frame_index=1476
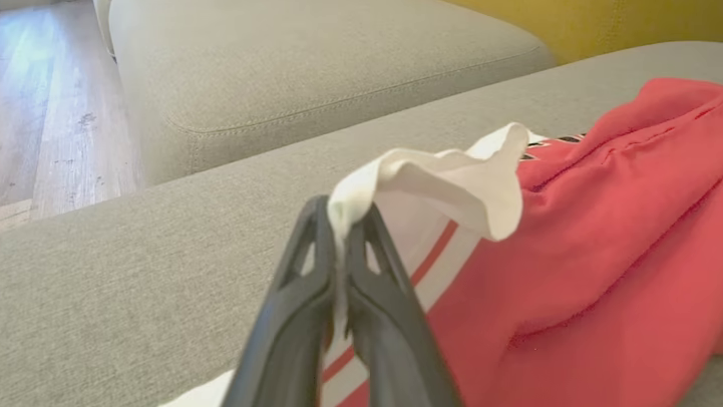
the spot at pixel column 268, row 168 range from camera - 34.9 cm.
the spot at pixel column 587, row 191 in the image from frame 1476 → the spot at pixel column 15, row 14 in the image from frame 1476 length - 347.4 cm.
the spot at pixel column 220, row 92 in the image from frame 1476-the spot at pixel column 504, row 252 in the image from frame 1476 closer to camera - The spot at pixel column 504, row 252 in the image from frame 1476.
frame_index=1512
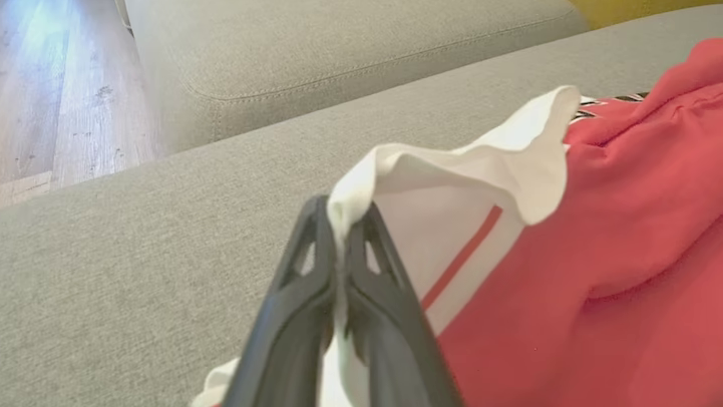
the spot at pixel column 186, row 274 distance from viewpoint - 21.8 cm.
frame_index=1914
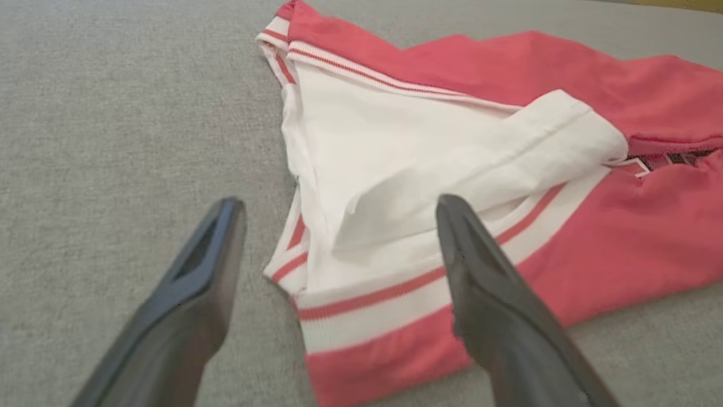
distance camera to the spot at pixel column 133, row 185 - 18.3 cm.
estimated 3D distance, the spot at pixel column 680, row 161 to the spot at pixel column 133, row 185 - 25.3 cm.
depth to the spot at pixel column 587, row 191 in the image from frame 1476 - 20.8 cm.
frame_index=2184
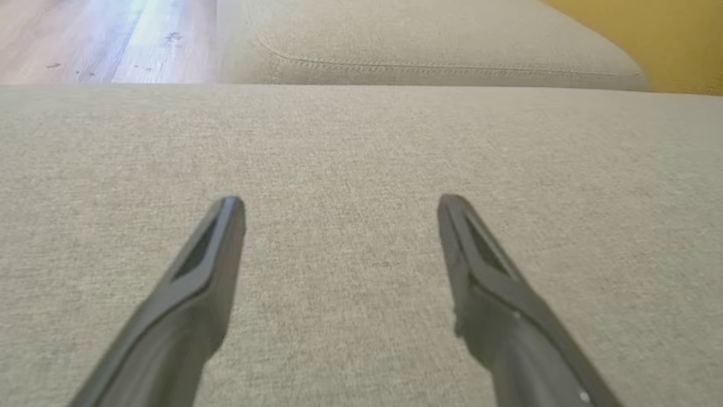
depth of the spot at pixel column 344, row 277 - 18.8 cm.
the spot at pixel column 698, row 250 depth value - 23.4 cm.
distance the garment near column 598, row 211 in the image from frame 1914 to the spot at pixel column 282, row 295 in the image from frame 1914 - 13.1 cm.
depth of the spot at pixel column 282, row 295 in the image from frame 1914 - 16.8 cm.
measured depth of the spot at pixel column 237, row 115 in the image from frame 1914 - 22.2 cm.
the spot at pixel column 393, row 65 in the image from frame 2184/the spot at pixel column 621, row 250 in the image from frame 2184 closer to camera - The spot at pixel column 621, row 250 in the image from frame 2184.
